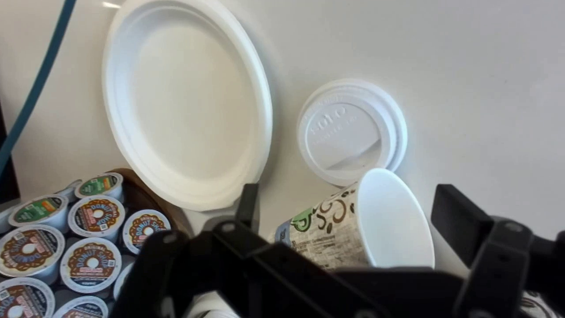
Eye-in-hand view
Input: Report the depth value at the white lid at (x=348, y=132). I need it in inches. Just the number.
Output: 9.8
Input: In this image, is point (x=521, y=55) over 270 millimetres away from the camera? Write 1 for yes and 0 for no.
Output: 0
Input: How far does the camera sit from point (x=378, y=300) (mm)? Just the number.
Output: 82
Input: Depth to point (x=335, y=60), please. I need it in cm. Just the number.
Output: 25.4
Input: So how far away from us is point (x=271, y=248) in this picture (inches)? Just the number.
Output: 3.8
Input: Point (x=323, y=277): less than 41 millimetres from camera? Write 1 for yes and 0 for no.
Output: 0
